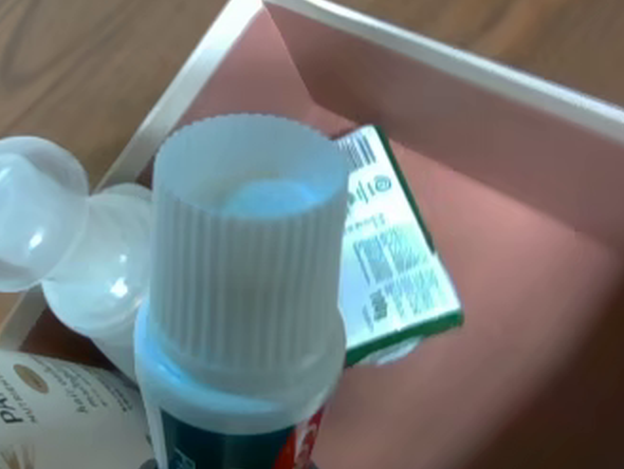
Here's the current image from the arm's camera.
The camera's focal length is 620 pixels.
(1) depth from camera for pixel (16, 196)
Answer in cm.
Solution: 12.7 cm
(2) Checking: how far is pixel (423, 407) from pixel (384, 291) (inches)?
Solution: 2.0 in
